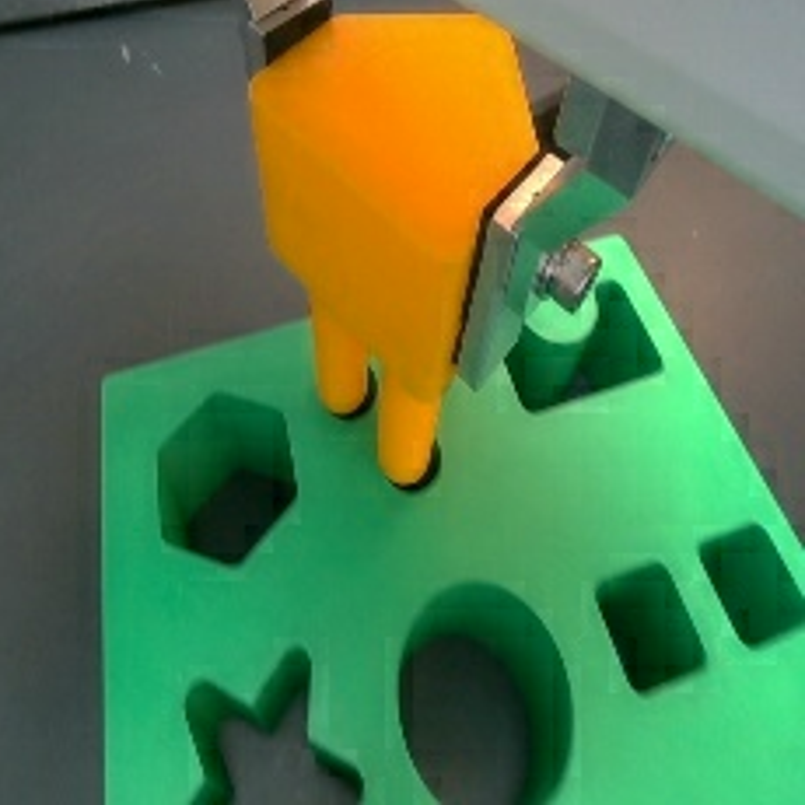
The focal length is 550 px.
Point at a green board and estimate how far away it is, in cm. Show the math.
Position in the image: (600, 526)
Endpoints: (106, 521), (782, 521)
Span in the image = 782 - 106 = 676 px
Physical span: about 23.5 cm
Depth = focal length * physical span / span in the image = 550 * 23.5 / 676 = 19.1 cm
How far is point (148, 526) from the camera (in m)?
0.190
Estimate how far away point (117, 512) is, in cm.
19.2
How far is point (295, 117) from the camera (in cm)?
12.5
